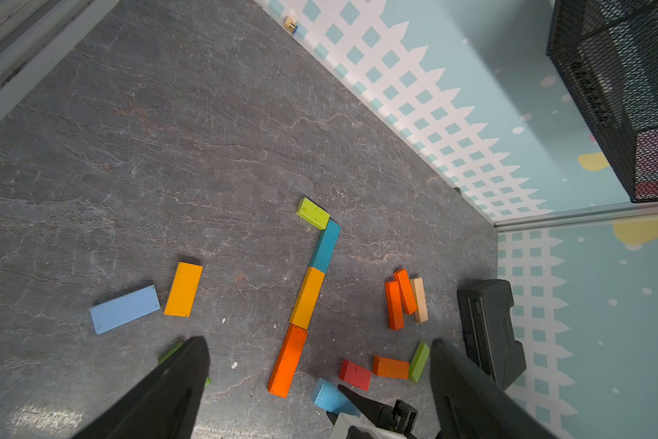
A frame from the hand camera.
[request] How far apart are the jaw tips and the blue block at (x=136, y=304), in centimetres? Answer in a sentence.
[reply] From the fingertips, the distance to the blue block at (x=136, y=304) comes to 28.4 cm.
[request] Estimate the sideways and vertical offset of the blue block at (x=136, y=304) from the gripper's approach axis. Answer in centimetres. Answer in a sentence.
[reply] To center the blue block at (x=136, y=304) on the tool axis, the gripper moves 20.8 cm left and 12.7 cm down.
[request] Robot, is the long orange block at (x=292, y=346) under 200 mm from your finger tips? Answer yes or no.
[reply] No.
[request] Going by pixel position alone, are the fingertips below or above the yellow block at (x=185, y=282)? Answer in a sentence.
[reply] In the picture, the fingertips are below the yellow block at (x=185, y=282).
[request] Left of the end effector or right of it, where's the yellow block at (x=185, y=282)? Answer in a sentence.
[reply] In this image, the yellow block at (x=185, y=282) sits on the gripper's left.
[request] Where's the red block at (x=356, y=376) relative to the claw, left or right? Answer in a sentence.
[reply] For alignment with the red block at (x=356, y=376), the direction of travel is right.
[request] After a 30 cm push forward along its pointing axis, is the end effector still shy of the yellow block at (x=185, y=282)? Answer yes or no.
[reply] No.
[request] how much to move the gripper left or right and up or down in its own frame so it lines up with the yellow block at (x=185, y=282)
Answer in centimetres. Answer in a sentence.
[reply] Aligning the claw with the yellow block at (x=185, y=282) in the gripper frame takes 16.7 cm left and 12.7 cm down.
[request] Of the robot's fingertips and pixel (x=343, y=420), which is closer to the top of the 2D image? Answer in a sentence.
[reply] The robot's fingertips are closer to the top edge than pixel (x=343, y=420).
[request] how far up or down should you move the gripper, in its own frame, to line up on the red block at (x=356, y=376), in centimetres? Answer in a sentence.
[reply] The up/down offset of the red block at (x=356, y=376) from the tool axis, in the gripper frame, is 34.2 cm down.
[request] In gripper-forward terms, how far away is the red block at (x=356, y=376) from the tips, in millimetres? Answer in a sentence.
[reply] The red block at (x=356, y=376) lies ahead of the gripper tips, along the gripper axis, by 199 mm.
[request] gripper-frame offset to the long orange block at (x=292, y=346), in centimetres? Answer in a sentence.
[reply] Measured from the fingertips in the tool frame, the long orange block at (x=292, y=346) lies 3.6 cm left, 25.2 cm down and 18.6 cm forward.
